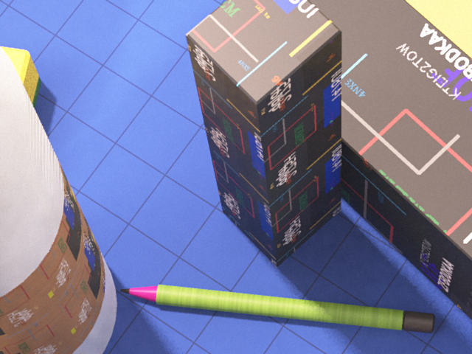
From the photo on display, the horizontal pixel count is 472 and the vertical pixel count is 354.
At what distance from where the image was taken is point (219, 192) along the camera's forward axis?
2.432ft

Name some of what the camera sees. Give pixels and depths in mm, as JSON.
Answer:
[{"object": "pen", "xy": [287, 307], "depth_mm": 743}]

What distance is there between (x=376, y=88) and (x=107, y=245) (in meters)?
0.157

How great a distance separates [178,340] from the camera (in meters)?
0.750

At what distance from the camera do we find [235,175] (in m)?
0.685

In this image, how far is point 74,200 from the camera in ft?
2.121

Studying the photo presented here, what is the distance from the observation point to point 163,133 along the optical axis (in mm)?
786

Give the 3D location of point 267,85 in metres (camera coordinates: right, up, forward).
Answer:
(0.011, 0.033, 0.572)

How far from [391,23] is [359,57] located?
0.022 metres

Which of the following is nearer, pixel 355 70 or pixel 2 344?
pixel 2 344

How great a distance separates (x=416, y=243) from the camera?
724 millimetres

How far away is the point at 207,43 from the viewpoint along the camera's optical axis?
0.580 metres

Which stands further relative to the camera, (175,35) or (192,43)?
(175,35)

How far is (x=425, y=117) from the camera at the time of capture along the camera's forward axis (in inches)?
27.49

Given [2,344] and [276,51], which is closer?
[276,51]

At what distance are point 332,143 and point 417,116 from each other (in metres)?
0.047

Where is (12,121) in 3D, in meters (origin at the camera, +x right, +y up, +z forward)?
(-0.074, 0.019, 0.533)

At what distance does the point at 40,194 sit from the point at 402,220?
7.98 inches
